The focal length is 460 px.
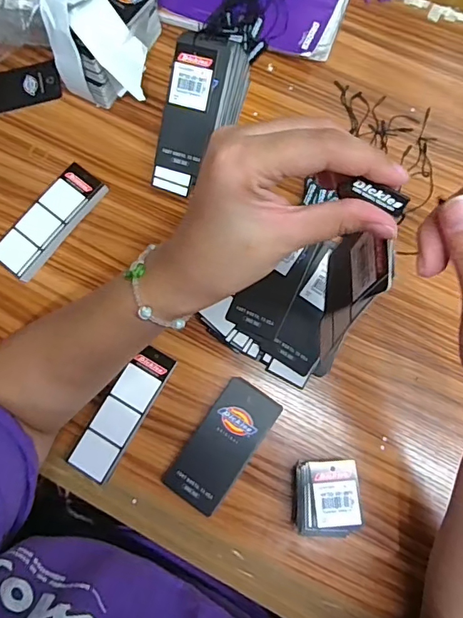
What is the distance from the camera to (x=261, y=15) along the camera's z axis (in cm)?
48.1

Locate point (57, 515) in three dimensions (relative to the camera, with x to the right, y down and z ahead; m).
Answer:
(-0.178, 0.211, 0.470)

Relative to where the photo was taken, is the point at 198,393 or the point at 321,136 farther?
the point at 198,393

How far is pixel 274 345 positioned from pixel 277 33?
32.9 cm

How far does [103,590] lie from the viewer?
27.7 cm

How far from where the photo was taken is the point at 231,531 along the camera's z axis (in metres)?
0.39

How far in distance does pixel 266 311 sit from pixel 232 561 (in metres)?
0.21

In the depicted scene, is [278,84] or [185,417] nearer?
[185,417]

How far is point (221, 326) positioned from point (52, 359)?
0.522 ft

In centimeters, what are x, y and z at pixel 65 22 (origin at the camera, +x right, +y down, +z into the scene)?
(-14.7, -25.3, 40.6)

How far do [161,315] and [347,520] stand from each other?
23.3 centimetres

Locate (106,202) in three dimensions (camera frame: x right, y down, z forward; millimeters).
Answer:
(-127, -107, 463)

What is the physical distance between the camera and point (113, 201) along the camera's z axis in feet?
1.53

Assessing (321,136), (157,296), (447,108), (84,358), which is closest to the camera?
(321,136)

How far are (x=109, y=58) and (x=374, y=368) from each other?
373mm

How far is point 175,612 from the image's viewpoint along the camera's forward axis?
300mm

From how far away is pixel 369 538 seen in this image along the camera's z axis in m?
0.38

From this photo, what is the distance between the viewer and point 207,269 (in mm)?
229

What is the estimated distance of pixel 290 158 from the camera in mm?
187

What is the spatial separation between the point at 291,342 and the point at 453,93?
31.5 centimetres

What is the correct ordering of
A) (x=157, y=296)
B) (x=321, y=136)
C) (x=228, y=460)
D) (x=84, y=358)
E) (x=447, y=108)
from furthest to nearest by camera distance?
(x=447, y=108) → (x=228, y=460) → (x=84, y=358) → (x=157, y=296) → (x=321, y=136)

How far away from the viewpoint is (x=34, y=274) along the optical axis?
440 millimetres
